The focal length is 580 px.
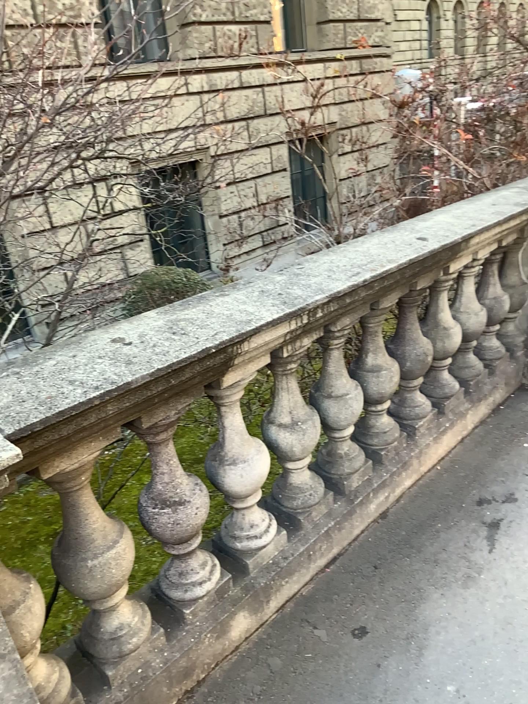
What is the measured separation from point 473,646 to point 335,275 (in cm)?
120

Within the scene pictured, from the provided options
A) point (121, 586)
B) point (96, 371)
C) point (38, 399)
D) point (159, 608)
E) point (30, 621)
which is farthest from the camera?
point (159, 608)

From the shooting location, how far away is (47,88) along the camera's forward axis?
1.52 m

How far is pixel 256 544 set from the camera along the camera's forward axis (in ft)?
6.18

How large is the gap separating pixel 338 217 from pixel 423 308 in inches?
32.5

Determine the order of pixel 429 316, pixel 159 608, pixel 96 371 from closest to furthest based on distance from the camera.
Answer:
pixel 96 371
pixel 159 608
pixel 429 316

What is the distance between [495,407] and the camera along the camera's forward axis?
9.80 ft

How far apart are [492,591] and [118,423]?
1.40 meters

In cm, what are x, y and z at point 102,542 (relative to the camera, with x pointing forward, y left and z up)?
(142, 39, -48)

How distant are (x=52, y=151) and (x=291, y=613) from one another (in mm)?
1605

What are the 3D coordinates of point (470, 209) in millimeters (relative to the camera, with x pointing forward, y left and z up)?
(2584, -922, 601)

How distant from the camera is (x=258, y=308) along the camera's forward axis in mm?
1553

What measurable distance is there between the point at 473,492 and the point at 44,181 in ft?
6.53

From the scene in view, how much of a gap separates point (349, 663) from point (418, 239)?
1.43 metres

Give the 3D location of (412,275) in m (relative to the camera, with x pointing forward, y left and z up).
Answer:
(2.12, -0.55, 0.25)

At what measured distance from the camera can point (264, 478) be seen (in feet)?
6.65

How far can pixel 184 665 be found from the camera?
166 cm

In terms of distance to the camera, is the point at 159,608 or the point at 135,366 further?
the point at 159,608

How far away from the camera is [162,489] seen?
1.58 meters

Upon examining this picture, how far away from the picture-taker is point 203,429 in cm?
280

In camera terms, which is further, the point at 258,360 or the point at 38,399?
the point at 258,360

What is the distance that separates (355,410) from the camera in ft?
6.91

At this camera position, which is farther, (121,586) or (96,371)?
(121,586)
